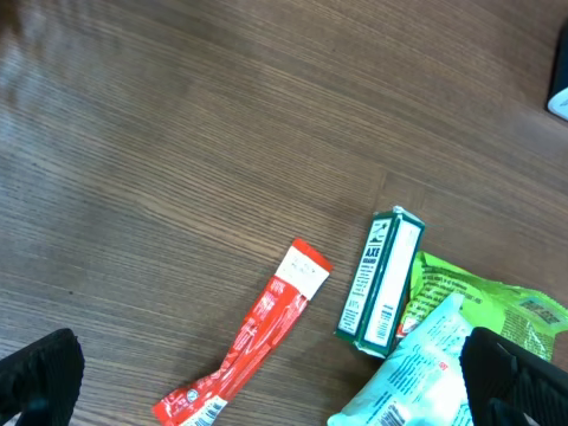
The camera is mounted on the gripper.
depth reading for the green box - 24.9 centimeters
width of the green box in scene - 3.6 centimeters
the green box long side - 9.7 centimeters
